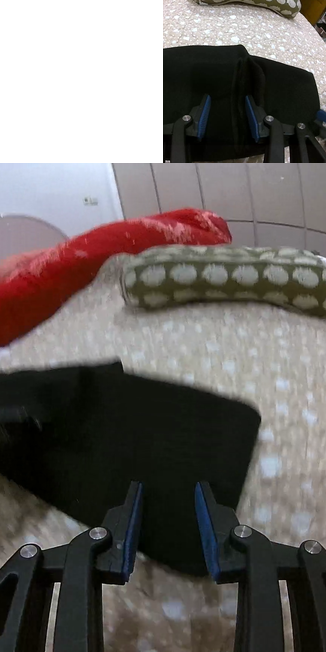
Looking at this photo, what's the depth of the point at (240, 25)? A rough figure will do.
about 235 mm

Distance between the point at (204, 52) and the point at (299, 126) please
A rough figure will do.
about 143 mm

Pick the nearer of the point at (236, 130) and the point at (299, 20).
the point at (236, 130)

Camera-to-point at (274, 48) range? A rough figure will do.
about 231 mm

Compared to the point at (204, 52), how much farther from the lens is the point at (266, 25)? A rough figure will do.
about 135 mm

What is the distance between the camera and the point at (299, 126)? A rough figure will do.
about 75 mm

